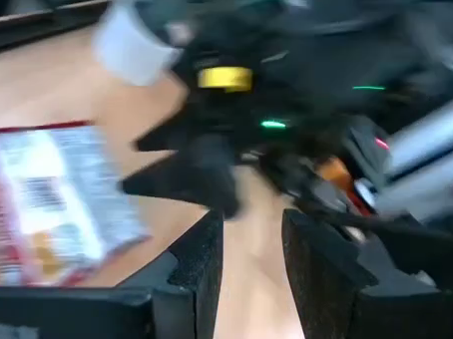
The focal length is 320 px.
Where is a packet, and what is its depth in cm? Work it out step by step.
Position in the image: (60, 215)
Endpoints: (33, 127), (79, 281)
Size in the image = sqrt((79 - 33)^2 + (281 - 127)^2) = 161 px
True size ≈ 12.8 cm
Distance from the camera = focal length * true size / size in the image = 320 * 12.8 / 161 = 25.4 cm
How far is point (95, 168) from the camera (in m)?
0.282
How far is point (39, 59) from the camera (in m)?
0.347
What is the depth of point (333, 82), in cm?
19.0
